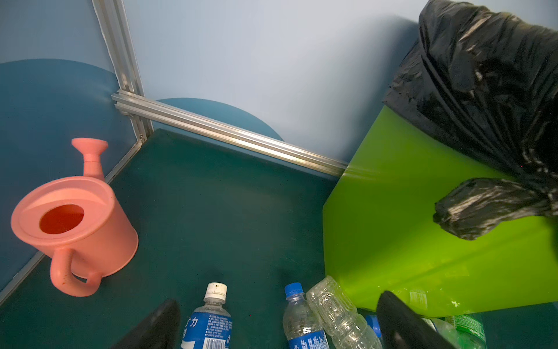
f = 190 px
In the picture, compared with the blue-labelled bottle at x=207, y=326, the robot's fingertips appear higher.
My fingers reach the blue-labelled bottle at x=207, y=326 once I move 8.5cm left, 17.3cm down and 8.9cm forward.
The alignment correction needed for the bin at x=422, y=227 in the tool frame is 14.9cm right and 3.2cm down.
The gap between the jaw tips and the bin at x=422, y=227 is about 17.9cm.
